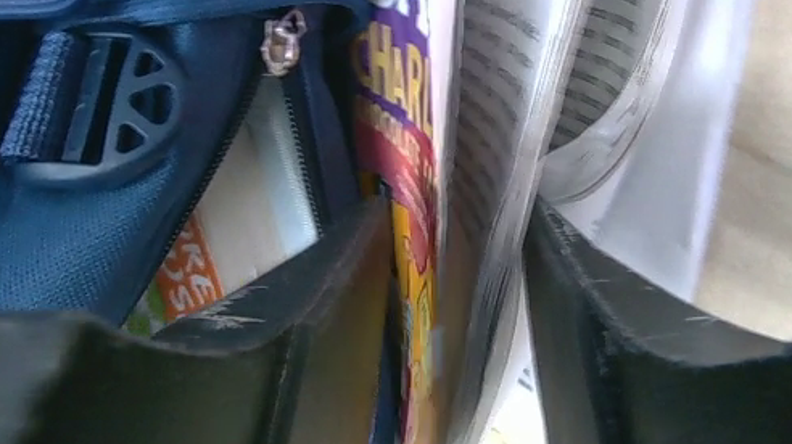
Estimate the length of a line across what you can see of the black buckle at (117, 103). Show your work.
True size ≈ 2.9 cm
Edges: (80, 180), (148, 40)
Size in pixels = √((148 - 80)² + (180 - 40)²) = 156 px
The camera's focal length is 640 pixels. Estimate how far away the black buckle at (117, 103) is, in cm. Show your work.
Distance from the camera = focal length × true size / size in pixels = 640 × 2.9 / 156 = 11.9 cm
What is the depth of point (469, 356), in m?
0.155
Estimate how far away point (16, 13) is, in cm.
11.3
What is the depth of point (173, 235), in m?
0.137
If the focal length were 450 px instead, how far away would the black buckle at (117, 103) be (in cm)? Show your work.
Distance from the camera = focal length × true size / size in pixels = 450 × 2.9 / 156 = 8.4 cm
